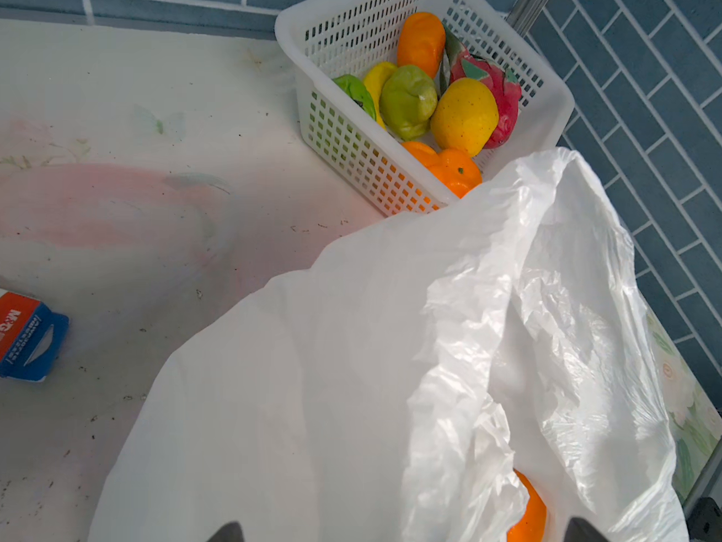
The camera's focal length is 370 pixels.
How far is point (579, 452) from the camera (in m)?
0.23
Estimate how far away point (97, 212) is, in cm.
29.8
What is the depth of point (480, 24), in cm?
49.4
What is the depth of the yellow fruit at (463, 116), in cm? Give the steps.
Real size: about 6.8 cm
Edges: (439, 100), (491, 135)
Size in the image = sqrt((491 - 439)^2 + (135 - 100)^2) = 63 px
Depth = focal length * real size / size in the image = 370 * 6.8 / 63 = 39.9 cm
